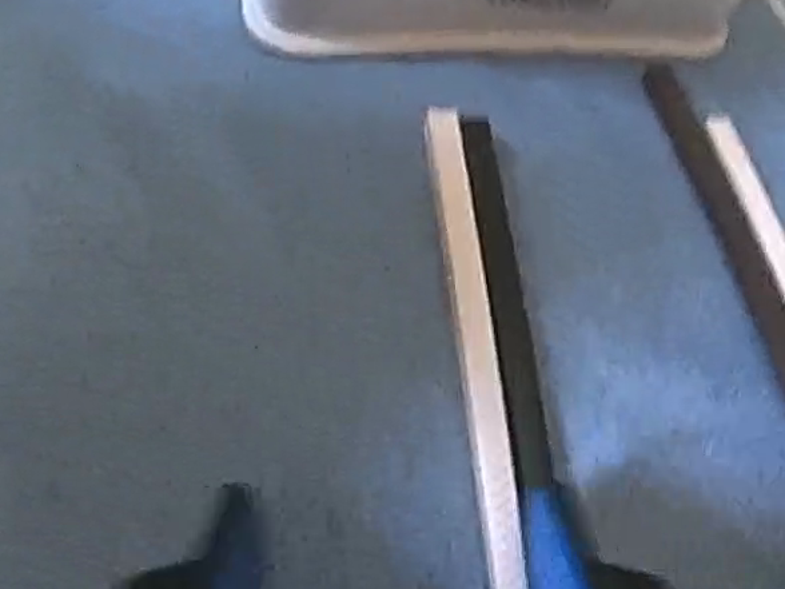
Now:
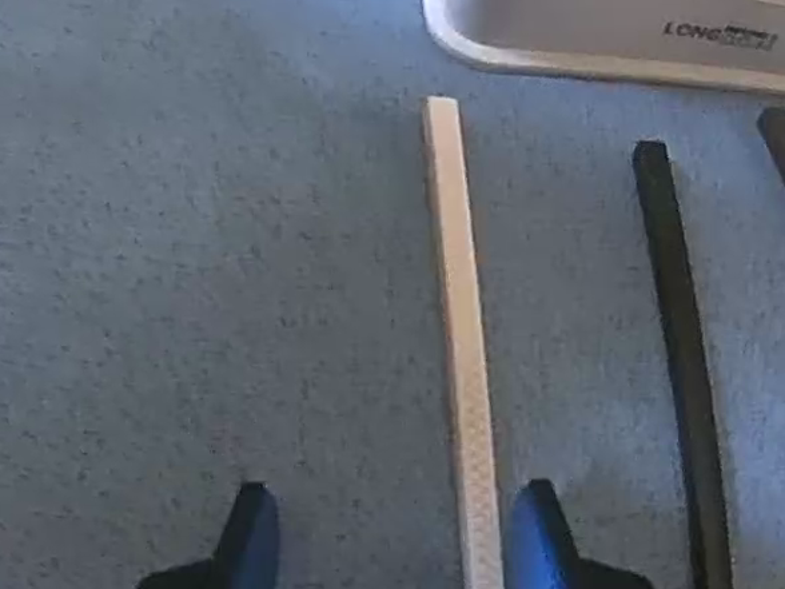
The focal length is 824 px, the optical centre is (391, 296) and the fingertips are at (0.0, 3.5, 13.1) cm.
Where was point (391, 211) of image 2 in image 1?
[198, 217]
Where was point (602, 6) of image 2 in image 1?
out of view
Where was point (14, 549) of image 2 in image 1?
out of view
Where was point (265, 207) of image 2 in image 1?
[72, 225]
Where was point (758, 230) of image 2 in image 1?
[596, 199]
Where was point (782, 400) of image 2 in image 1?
[623, 372]
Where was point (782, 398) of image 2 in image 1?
[623, 371]
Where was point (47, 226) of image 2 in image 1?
out of view
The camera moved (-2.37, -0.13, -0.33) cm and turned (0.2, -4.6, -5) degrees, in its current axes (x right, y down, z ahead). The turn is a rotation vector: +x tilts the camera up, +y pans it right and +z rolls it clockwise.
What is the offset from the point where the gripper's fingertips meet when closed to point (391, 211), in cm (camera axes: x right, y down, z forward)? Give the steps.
Match in image 1: (198, 217)
Lens distortion: small
Without the rotation = (198, 217) rotated by (-0.2, 4.6, 5) degrees = (274, 208)
Disparity in x = 274 - 391 = -117 px
Pixels from centre = 274 - 391 = -117 px
Depth = (focal length * move right - pixels from centre * move ahead) / disparity = (824 * (-2.37) - (-117) * (-0.33)) / (-117) = (-1952.88 - 38.61) / (-117) = -1991.49 / (-117) = 17.0 cm
Right of the camera = (x - centre x) * depth / focal length = (391 - 391) * 17.0 / 824 = 0.0 cm
Down from the camera = (y - centre y) * depth / focal length = (211 - 296) * 17.0 / 824 = -1.8 cm
From the fingertips = (right, down, depth) - fingertips = (0.0, -1.8, 17.0) - (0.0, 3.5, 13.1) = (0.0, -5.3, 3.9) cm
If I closed now, would that point be between the fingertips? no
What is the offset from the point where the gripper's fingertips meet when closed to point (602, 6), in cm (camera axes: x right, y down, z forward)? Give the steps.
Match in image 1: out of view, so can't triangulate
Depth by eye ~ 17.9 cm
Right of the camera ~ 4.9 cm
Down from the camera ~ -6.8 cm
From the fingertips = (right, down, depth) - fingertips = (4.9, -6.8, 17.9) - (0.0, 3.5, 13.1) = (4.9, -10.3, 4.8) cm
If I closed now, would that point be between the fingertips? no
